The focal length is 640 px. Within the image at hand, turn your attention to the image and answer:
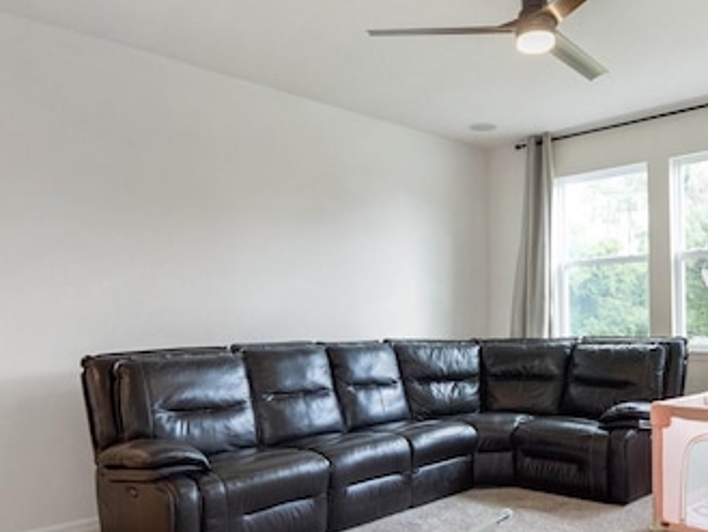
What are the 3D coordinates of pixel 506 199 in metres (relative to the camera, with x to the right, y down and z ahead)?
(1.47, -0.63, 6.04)

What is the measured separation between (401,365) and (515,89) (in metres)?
2.14

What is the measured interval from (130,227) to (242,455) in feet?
5.10

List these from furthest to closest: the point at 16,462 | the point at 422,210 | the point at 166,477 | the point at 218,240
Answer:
the point at 422,210, the point at 218,240, the point at 16,462, the point at 166,477

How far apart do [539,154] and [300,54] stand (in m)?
2.44

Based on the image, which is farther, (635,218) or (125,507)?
(635,218)

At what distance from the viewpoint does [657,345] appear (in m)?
4.17

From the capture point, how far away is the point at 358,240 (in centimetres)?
520

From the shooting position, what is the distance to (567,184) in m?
5.59

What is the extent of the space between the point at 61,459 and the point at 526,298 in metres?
3.64

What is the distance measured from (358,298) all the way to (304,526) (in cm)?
220

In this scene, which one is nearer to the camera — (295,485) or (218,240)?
(295,485)

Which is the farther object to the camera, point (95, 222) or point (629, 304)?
point (629, 304)

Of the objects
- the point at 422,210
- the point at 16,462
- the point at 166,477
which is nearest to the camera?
the point at 166,477

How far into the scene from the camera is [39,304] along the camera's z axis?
3.80 meters

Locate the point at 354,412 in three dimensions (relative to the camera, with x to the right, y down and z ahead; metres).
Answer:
(0.02, 0.95, 4.16)

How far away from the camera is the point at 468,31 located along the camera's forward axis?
2898mm

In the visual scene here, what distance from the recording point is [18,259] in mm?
3762

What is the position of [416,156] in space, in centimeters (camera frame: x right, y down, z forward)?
(57, -94, 567)

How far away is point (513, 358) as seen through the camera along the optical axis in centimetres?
488

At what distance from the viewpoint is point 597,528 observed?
10.4 feet

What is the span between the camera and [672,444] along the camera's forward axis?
306 centimetres

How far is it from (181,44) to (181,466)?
95.9 inches
